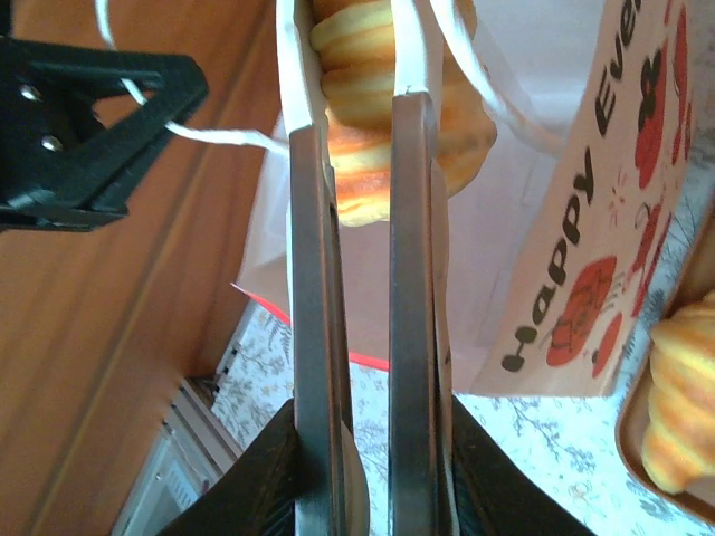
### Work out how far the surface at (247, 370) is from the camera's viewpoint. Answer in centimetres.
56.4

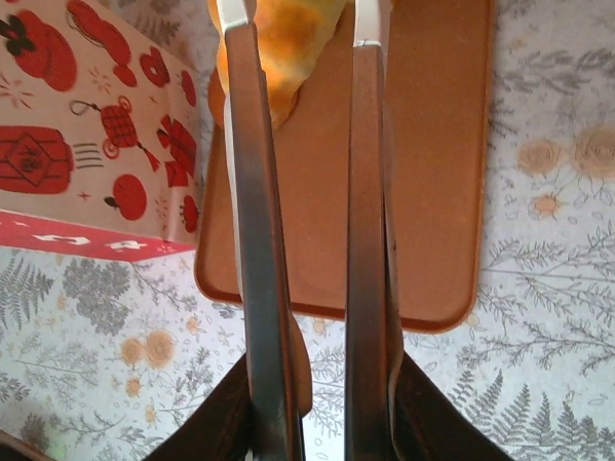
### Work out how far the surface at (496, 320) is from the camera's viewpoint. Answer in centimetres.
29.5

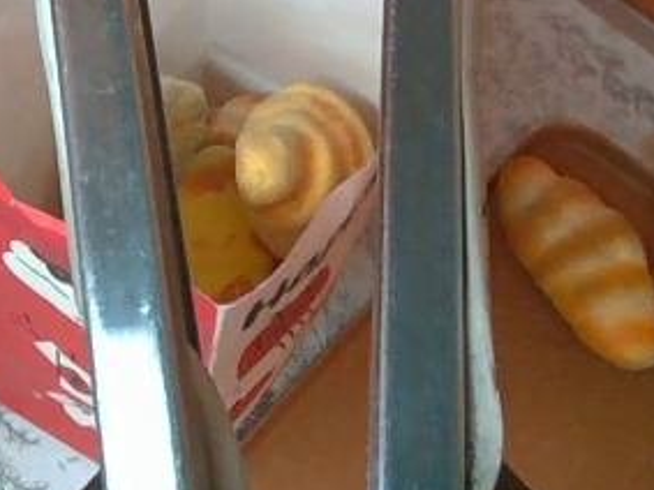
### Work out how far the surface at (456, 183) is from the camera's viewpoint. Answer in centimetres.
7.9

